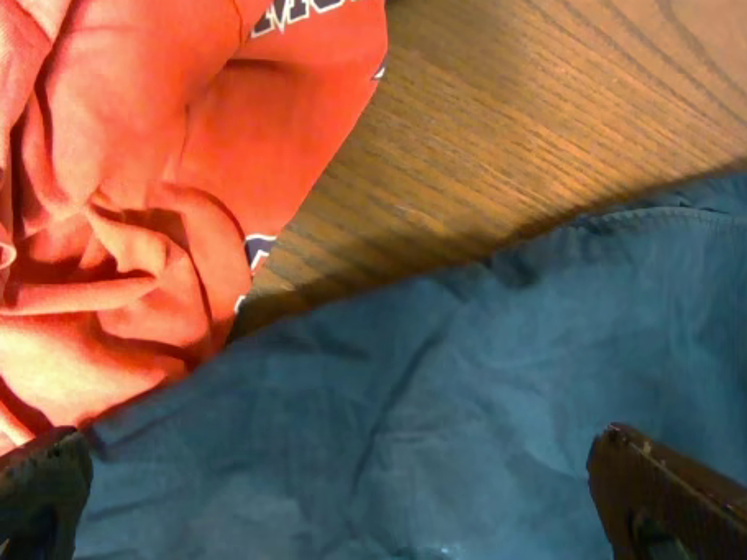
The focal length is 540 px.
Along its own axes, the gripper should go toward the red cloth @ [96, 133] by 8 cm to the left and 3 cm up.
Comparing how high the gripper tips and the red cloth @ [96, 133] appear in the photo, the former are lower.
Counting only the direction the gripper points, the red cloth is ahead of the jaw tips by 11 cm.
